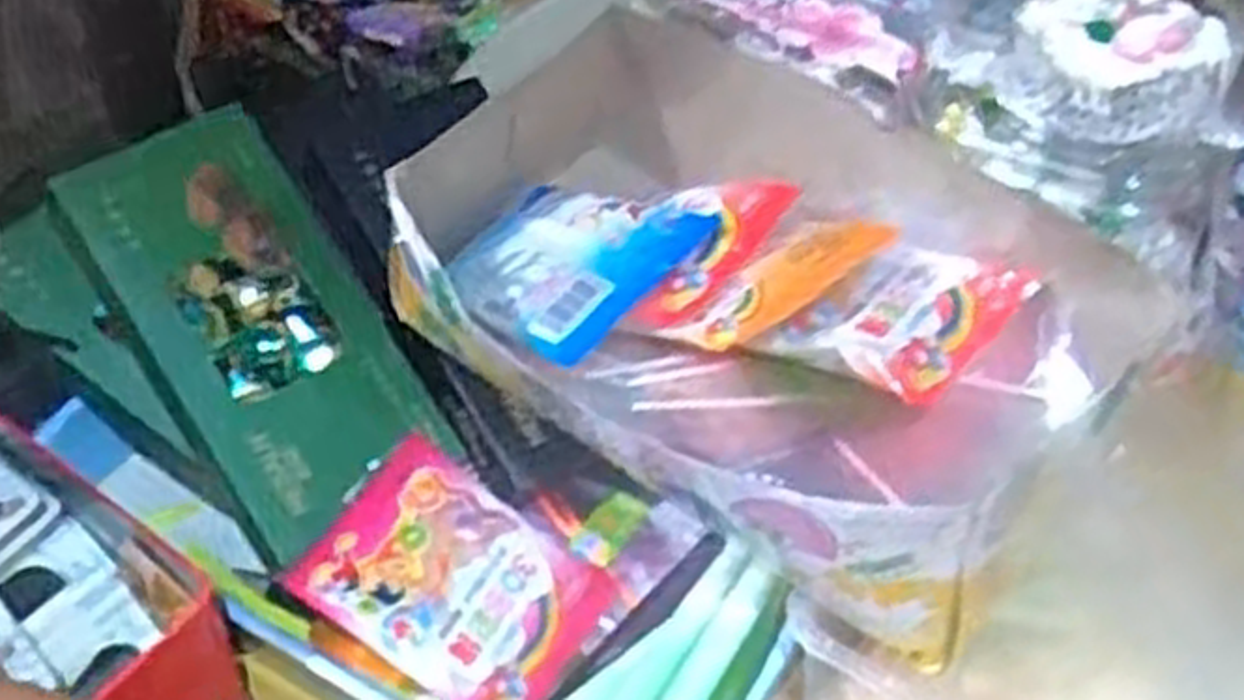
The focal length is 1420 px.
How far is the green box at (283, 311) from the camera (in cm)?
55.8
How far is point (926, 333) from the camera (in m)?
0.470
